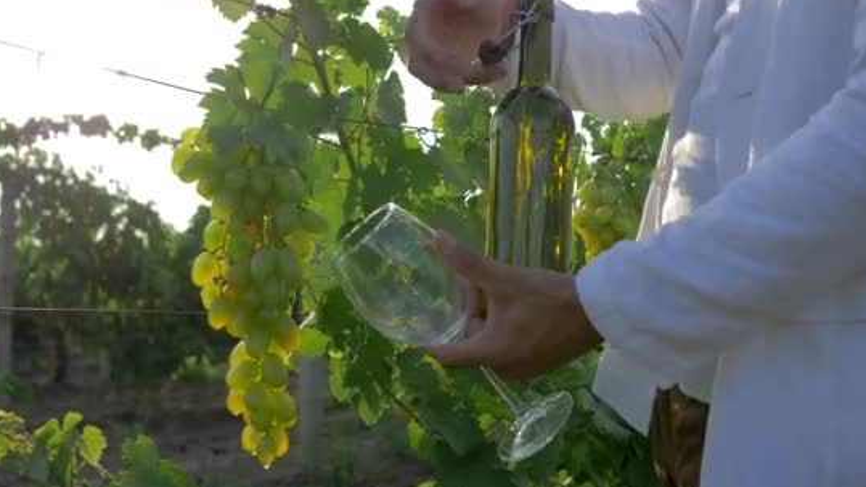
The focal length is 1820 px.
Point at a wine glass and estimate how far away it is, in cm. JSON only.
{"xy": [431, 312], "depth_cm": 128.3}
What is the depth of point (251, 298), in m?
1.506
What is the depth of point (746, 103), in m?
1.170
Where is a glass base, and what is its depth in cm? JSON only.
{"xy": [535, 428], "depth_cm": 136.1}
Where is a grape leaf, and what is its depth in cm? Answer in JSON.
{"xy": [147, 478], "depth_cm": 168.8}
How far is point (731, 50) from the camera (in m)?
1.194
